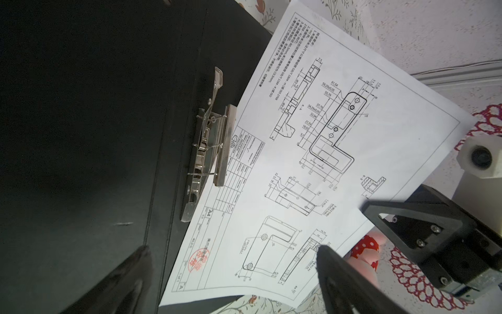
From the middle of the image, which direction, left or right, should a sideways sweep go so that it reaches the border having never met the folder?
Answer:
right
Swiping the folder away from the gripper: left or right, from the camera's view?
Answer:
left
